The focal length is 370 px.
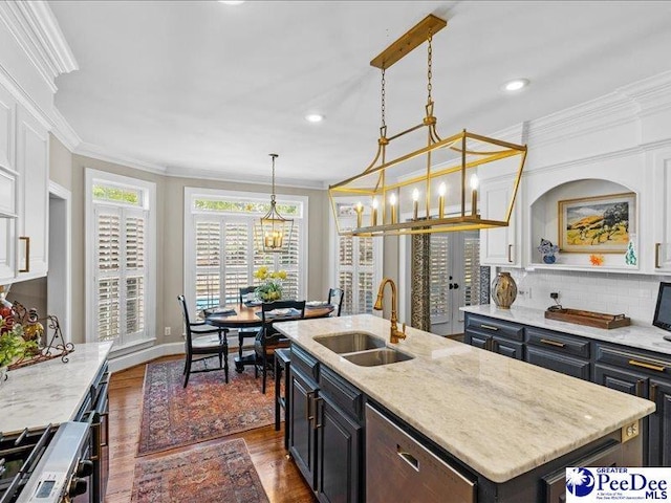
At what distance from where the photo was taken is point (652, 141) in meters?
2.62

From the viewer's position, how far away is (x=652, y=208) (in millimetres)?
2652

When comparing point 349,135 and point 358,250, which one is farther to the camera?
point 358,250

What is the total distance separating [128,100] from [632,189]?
3975 millimetres

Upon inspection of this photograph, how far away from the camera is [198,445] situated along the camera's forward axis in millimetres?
2930

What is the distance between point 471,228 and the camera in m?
1.86

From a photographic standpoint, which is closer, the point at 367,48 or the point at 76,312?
the point at 367,48

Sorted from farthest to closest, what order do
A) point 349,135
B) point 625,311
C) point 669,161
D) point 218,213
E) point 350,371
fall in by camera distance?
point 218,213
point 349,135
point 625,311
point 669,161
point 350,371

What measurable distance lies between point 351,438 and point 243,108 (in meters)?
2.59

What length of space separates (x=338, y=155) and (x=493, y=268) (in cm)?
229

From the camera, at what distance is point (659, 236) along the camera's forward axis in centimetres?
261

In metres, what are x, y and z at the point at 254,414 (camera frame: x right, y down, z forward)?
(-0.77, 1.55, 3.47)

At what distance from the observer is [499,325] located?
3.35 meters

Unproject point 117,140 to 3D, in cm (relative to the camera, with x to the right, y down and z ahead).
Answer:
(-236, -120, 396)

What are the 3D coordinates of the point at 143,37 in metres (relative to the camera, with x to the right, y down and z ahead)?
(-1.07, -1.19, 2.02)

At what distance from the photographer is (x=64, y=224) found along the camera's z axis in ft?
12.6

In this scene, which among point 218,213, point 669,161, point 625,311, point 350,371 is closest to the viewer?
point 350,371

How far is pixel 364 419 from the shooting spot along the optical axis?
5.58ft

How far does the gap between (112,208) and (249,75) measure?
311cm

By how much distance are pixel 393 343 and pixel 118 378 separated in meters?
3.75

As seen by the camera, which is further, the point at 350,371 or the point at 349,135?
the point at 349,135

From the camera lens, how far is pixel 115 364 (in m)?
4.57

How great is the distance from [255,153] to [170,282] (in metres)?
2.34
